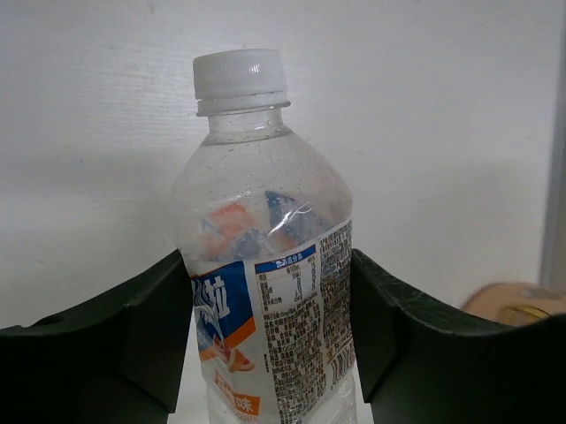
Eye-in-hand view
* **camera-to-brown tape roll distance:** 36.7 centimeters
